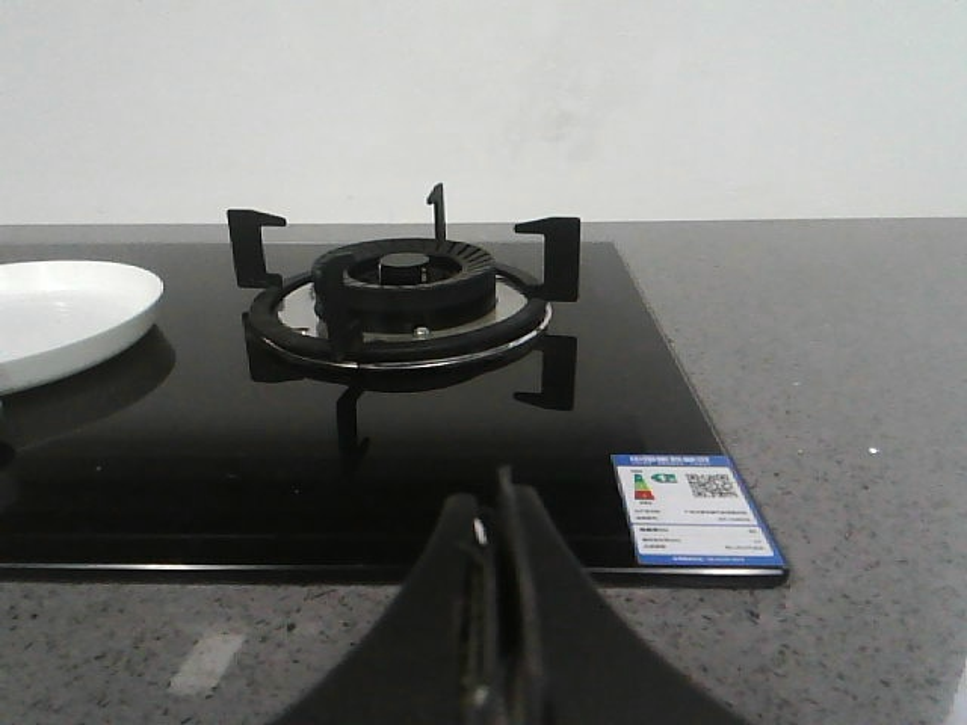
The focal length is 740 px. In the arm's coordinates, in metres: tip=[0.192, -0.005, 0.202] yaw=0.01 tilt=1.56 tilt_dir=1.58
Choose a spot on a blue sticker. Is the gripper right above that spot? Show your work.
Blue sticker: pixel (698, 512)
Spot straight below the gripper: below the picture
Error right in the picture: about 0.069 m
Error up in the picture: about 0.126 m
Picture right, in the arm's axes = (cos(yaw), sin(yaw)) = (cos(0.01), sin(0.01)) = (1.000, 0.010)
Picture up, in the arm's axes = (-sin(yaw), cos(yaw)) = (-0.010, 1.000)
Move = error right * picture right + error up * picture up = 0.069 * (1.000, 0.010) + 0.126 * (-0.010, 1.000) = (0.068, 0.127) m
Goal = tip + move = (0.192, -0.005) + (0.068, 0.127) = (0.260, 0.122) m
Length of the move = sqrt(0.068^2 + 0.127^2) = 0.144 m
Lined up (within 0.02 m)? 0.144 >= 0.02, so no
